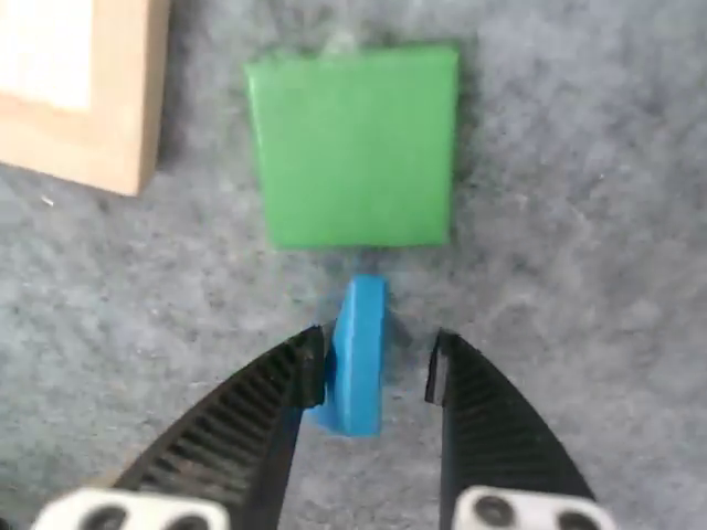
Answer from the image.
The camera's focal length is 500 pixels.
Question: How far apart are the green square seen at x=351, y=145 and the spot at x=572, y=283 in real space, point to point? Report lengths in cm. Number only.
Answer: 6.7

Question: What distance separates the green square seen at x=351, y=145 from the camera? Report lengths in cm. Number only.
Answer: 10.6

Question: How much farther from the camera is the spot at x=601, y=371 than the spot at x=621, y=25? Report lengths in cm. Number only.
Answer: 4.3

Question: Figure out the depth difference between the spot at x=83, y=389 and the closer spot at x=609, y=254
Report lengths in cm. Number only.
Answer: 3.9

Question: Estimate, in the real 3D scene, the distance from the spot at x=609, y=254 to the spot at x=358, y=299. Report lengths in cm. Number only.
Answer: 6.2

